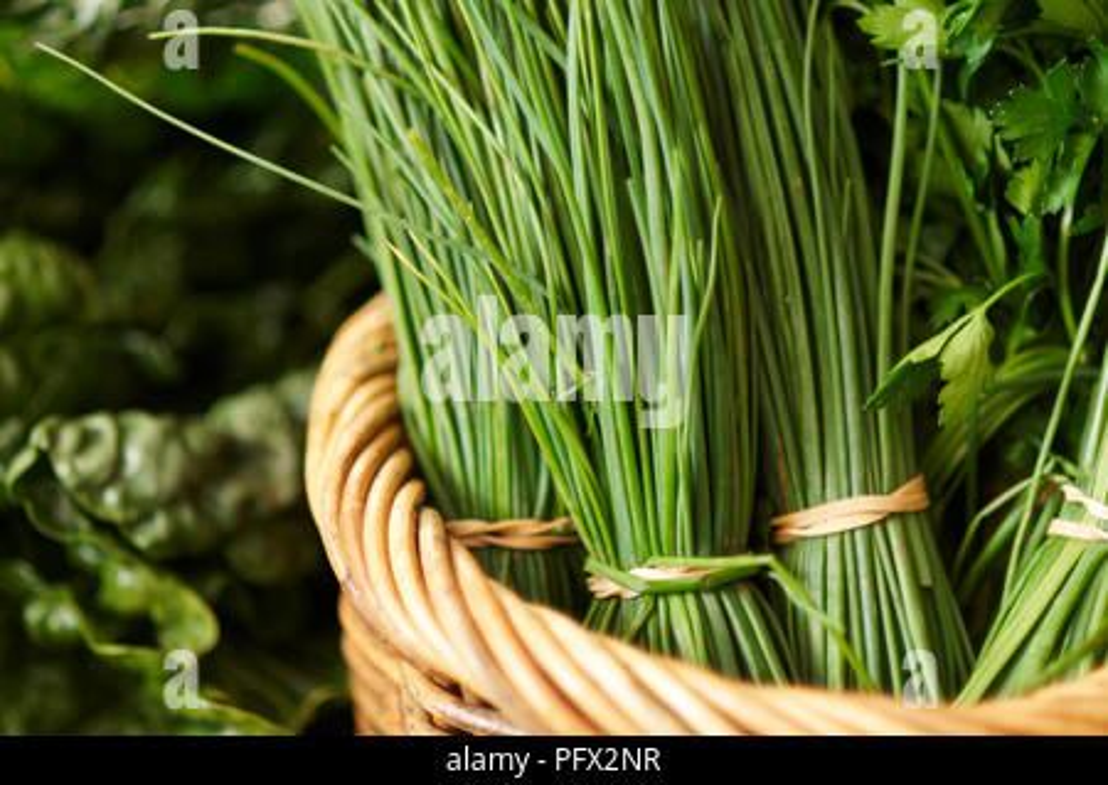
(1) Tell me the distance from the viewpoint to the raffia tie at column 850, row 513.
Solution: Its depth is about 29.8 centimetres.
(2) Need depth of the spot at column 1010, row 121 from the camera.
Solution: About 28.8 centimetres.
(3) camera to the spot at column 702, row 326 distance pls
Solution: 28.3 centimetres.
(4) How far does the spot at column 673, row 345 lie from the point of view of this shot?
Solution: Roughly 28.5 centimetres.
(5) From where this photo was taken, how far away is the spot at column 446, row 436?
Solution: Maybe 32.1 centimetres.
(6) Determine the distance from the raffia tie at column 850, row 513 to the spot at column 446, row 436.
Solution: ~8.3 centimetres
(7) Not the pixel distance, the real one: how far is the spot at column 673, row 345 from the spot at column 1010, row 121?
Solution: The distance is about 7.4 centimetres.
